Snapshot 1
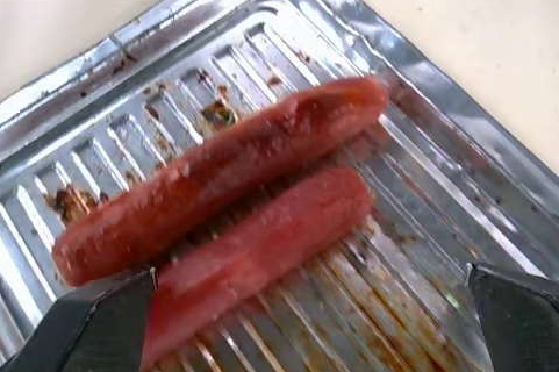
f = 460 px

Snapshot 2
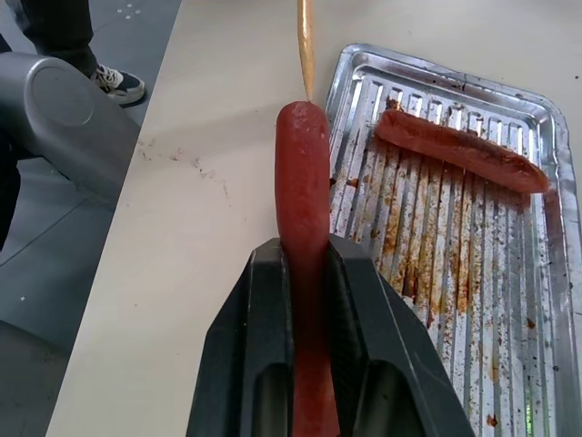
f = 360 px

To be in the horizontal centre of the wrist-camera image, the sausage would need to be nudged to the left.
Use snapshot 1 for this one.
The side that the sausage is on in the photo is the left.
